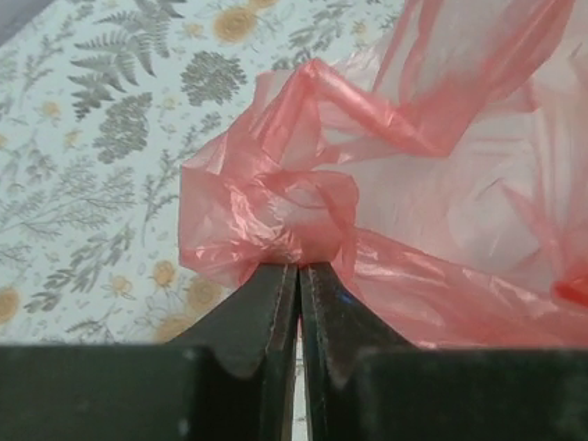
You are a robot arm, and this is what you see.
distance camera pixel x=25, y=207 0.488 m
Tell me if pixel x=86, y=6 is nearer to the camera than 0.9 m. Yes
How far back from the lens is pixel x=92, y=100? 0.509 m
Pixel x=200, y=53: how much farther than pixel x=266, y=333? 0.416 m
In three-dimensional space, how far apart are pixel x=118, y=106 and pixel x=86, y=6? 0.133 m
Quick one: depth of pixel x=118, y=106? 0.501 m
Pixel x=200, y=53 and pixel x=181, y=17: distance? 0.050 m
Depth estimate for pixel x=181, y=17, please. 0.518 m
